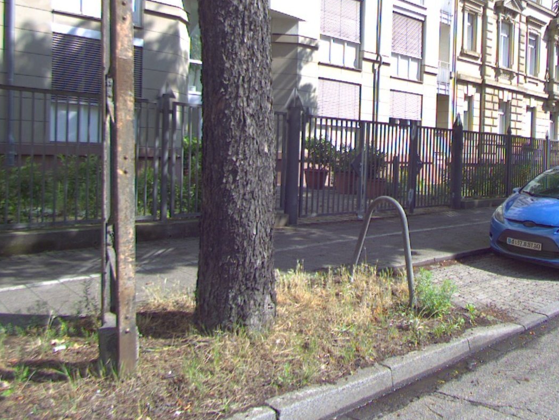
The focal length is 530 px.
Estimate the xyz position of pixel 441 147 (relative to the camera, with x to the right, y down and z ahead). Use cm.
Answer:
(396, -145, 1244)

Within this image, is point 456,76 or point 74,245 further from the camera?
point 456,76

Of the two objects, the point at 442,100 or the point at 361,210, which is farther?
the point at 442,100

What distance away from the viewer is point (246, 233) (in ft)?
28.0

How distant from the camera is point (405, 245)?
7.97m

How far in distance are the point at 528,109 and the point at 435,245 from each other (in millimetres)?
22847

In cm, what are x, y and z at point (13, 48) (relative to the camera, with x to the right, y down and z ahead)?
(-574, -339, 1187)

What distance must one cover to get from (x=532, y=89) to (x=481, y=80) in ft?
16.8

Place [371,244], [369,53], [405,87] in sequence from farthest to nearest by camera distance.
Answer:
1. [405,87]
2. [369,53]
3. [371,244]

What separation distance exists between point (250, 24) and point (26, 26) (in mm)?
10250

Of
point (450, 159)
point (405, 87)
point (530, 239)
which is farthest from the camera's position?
point (405, 87)

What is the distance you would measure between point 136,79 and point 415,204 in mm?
10719

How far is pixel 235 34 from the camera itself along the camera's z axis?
3693 mm

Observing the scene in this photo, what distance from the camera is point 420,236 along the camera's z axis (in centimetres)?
866

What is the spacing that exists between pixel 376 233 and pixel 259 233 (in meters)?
1.94

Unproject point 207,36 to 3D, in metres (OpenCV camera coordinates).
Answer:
(-0.51, -1.18, 3.73)

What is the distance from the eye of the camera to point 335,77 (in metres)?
17.9

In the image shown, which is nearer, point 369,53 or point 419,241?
point 419,241

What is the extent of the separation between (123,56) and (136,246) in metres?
4.59

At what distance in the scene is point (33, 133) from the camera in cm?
1238

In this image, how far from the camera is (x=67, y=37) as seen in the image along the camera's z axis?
1267cm

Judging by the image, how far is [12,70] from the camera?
1190cm

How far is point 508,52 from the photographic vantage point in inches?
993
